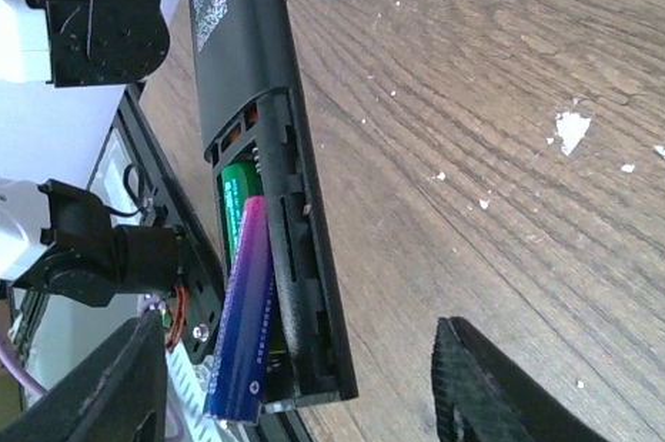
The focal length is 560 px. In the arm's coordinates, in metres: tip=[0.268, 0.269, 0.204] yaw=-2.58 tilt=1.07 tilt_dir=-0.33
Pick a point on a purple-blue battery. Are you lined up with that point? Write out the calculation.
Purple-blue battery: pixel (240, 352)
Where the gripper would land if lowered straight down: (327, 350)
Offset right in the image ≈ -0.015 m
Offset up in the image ≈ -0.001 m
Image right, in the arm's axes = (cos(yaw), sin(yaw)) = (cos(-2.58), sin(-2.58)) = (-0.846, -0.533)
Image up, in the arm's axes = (-sin(yaw), cos(yaw)) = (0.533, -0.846)
Move = offset right * image right + offset up * image up = -0.015 * (-0.846, -0.533) + (-0.001) * (0.533, -0.846) = (0.012, 0.009) m
Goal = tip + move = (0.268, 0.269) + (0.012, 0.009) = (0.280, 0.278) m
Distance to move = sqrt(0.012^2 + 0.009^2) = 0.015 m
Lined up (within 0.02 m)? 0.015 < 0.02, so yes
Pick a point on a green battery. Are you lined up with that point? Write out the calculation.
Green battery: pixel (240, 181)
Where the gripper would land if lowered straight down: (327, 350)
Offset right in the image ≈ -0.028 m
Offset up in the image ≈ 0.035 m
Image right, in the arm's axes = (cos(yaw), sin(yaw)) = (cos(-2.58), sin(-2.58)) = (-0.846, -0.533)
Image up, in the arm's axes = (-sin(yaw), cos(yaw)) = (0.533, -0.846)
Move = offset right * image right + offset up * image up = -0.028 * (-0.846, -0.533) + 0.035 * (0.533, -0.846) = (0.042, -0.015) m
Goal = tip + move = (0.268, 0.269) + (0.042, -0.015) = (0.310, 0.254) m
Distance to move = sqrt(0.042^2 + (-0.015)^2) = 0.045 m
Lined up (within 0.02 m)? 0.045 >= 0.02, so no
